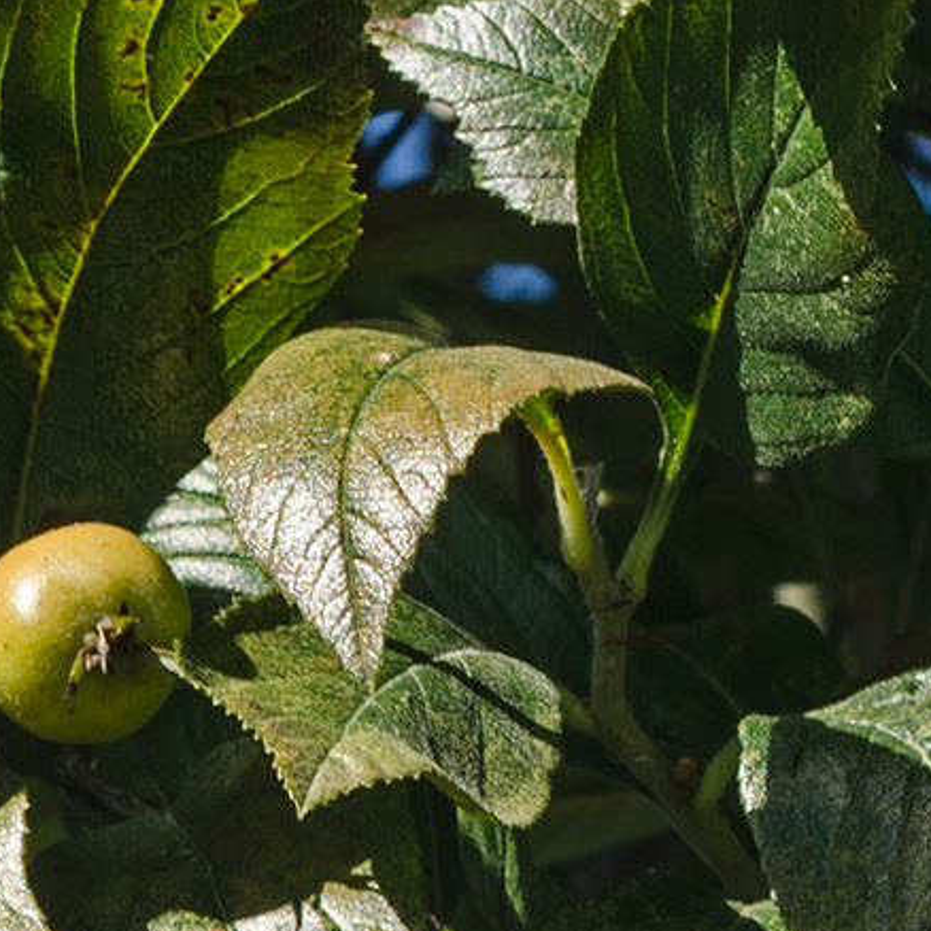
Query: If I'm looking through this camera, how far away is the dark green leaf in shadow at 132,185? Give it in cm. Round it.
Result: 35 cm.
